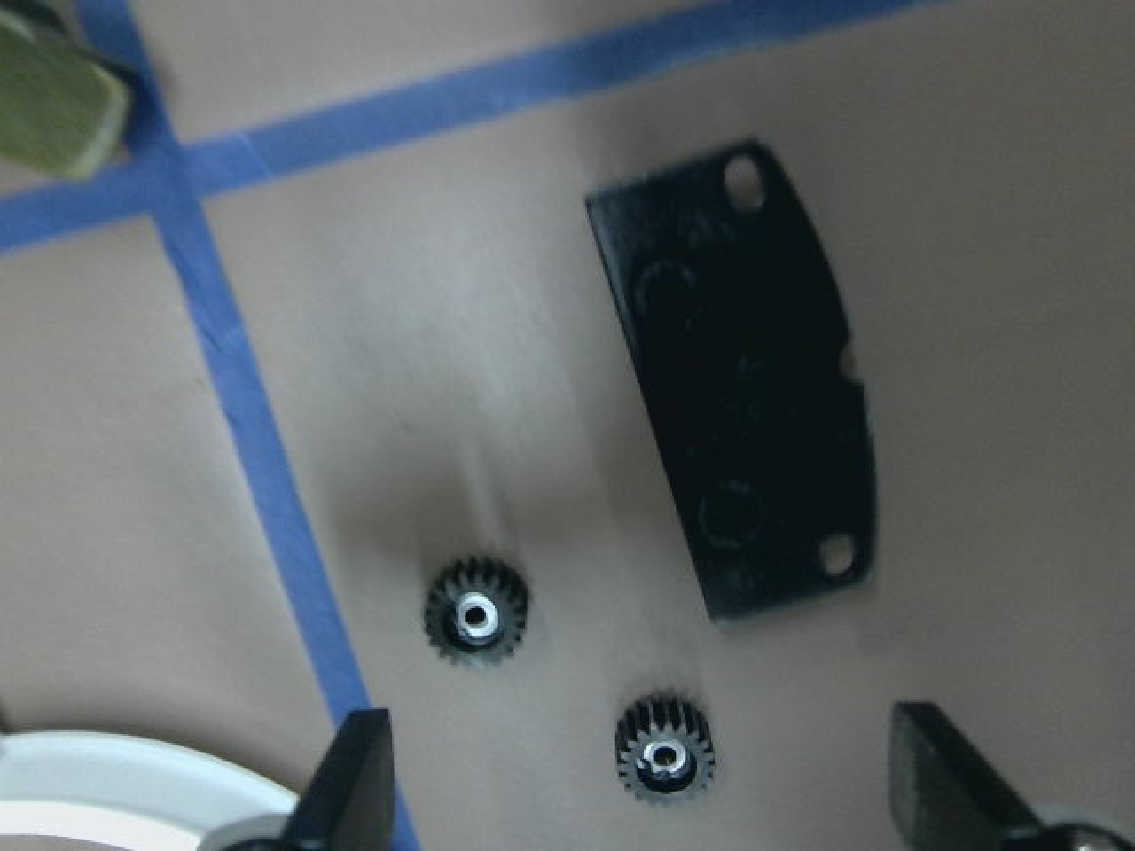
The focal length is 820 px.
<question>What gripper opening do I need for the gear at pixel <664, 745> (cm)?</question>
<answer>2.1</answer>
